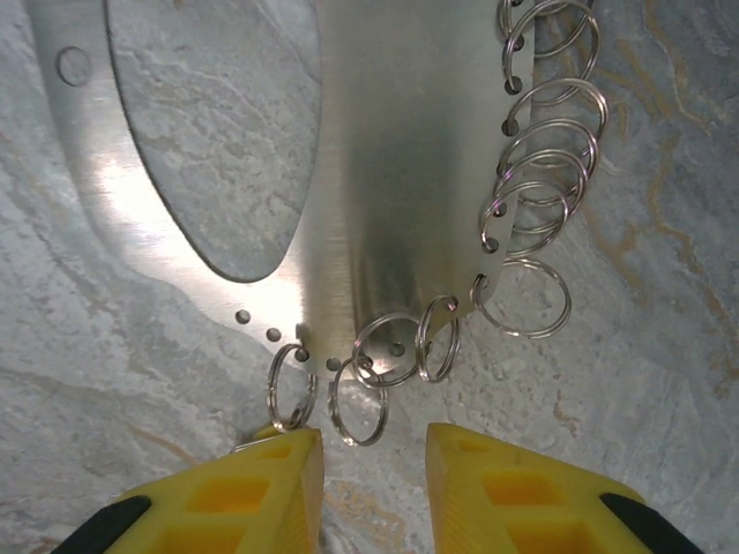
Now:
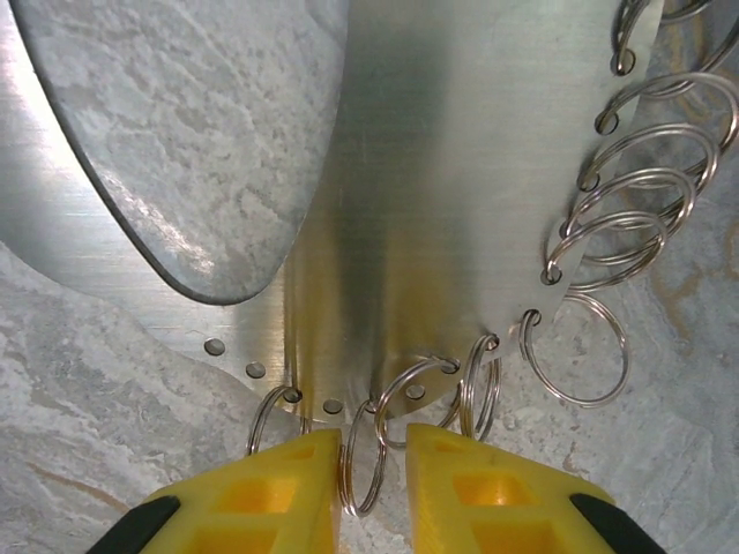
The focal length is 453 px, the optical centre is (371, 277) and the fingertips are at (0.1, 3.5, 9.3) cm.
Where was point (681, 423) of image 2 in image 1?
[655, 367]
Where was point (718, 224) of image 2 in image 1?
[638, 188]
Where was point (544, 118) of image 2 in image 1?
[460, 128]
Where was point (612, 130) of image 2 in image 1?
[516, 132]
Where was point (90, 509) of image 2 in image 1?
[168, 463]
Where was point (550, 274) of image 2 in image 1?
[488, 244]
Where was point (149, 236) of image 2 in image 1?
[208, 234]
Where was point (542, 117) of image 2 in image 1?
[459, 128]
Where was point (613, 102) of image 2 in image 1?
[511, 112]
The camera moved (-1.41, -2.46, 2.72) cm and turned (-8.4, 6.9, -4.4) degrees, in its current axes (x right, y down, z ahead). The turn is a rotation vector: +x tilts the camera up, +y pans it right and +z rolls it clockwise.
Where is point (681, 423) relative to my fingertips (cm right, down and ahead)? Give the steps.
Match in image 1: (655, 367)
Lens distortion: small
Corrected for the turn = (655, 367) rotated by (8.4, -6.9, 4.4) degrees = (575, 314)
Parallax in y = 314 - 423 = -109 px
Pixels from centre = 314 - 277 = 37 px
Depth = (focal length * move down - pixels from centre * move ahead) / parallax = (453 * (-2.46) - 37 * 2.72) / (-109) = (-1114.38 - 100.64) / (-109) = -1215.02 / (-109) = 11.1 cm
Right of the camera = (x - centre x) * depth / focal length = (681 - 371) * 11.1 / 453 = 7.6 cm
Down from the camera = (y - centre y) * depth / focal length = (423 - 277) * 11.1 / 453 = 3.6 cm
Offset = (right, down, depth) - fingertips = (7.6, 3.6, 11.1) - (0.1, 3.5, 9.3) = (7.5, 0.1, 1.8) cm
Would closing now pinch that exact spot? no
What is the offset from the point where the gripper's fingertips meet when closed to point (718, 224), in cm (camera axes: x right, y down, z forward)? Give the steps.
Match in image 1: (638, 188)
Lens distortion: small
Corrected for the turn = (638, 188) rotated by (8.4, -6.9, 4.4) degrees = (585, 143)
Parallax in x = 585 - 718 = -133 px
Pixels from centre = 585 - 371 = 214 px
Depth = (focal length * move right - pixels from centre * move ahead) / parallax = (453 * (-1.41) - 214 * 2.72) / (-133) = (-638.73 - 582.08) / (-133) = -1220.81 / (-133) = 9.2 cm
Right of the camera = (x - centre x) * depth / focal length = (718 - 371) * 9.2 / 453 = 7.0 cm
Down from the camera = (y - centre y) * depth / focal length = (224 - 277) * 9.2 / 453 = -1.1 cm
Offset = (right, down, depth) - fingertips = (7.0, -1.1, 9.2) - (0.1, 3.5, 9.3) = (6.9, -4.6, -0.1) cm
Would closing now pinch that exact spot? no
